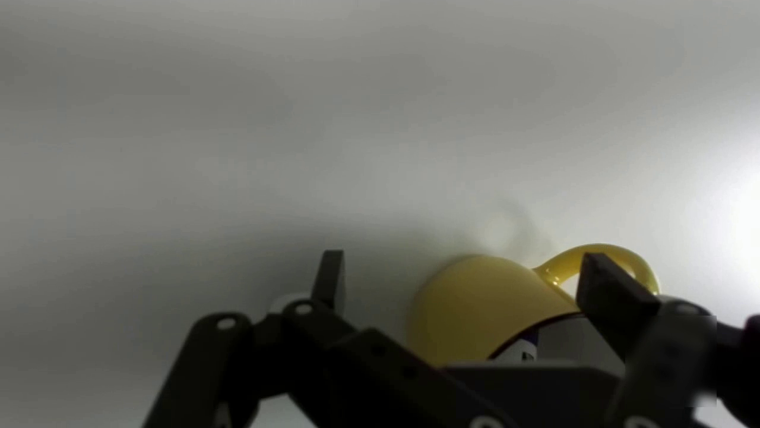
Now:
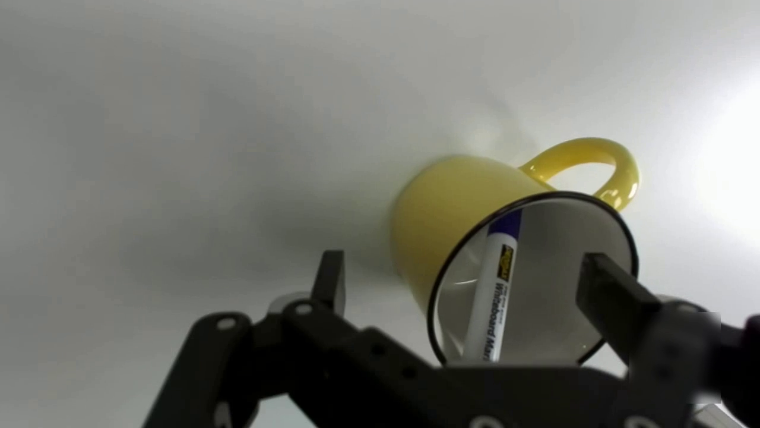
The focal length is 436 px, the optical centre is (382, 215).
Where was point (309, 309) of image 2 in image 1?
on the gripper
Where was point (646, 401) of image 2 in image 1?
on the gripper
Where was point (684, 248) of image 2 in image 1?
hidden
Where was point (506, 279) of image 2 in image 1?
hidden
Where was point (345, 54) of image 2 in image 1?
[374, 161]
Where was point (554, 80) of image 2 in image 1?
[568, 184]
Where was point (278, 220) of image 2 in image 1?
hidden
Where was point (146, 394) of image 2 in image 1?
out of view
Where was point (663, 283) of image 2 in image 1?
hidden
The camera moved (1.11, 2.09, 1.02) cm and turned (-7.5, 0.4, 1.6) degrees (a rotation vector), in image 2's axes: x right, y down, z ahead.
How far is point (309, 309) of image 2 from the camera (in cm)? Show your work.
Match in image 1: it moves with the camera, so can't triangulate
Depth ≈ 11.5 cm
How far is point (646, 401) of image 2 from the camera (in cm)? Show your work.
Match in image 1: it moves with the camera, so can't triangulate
Depth ≈ 7.5 cm
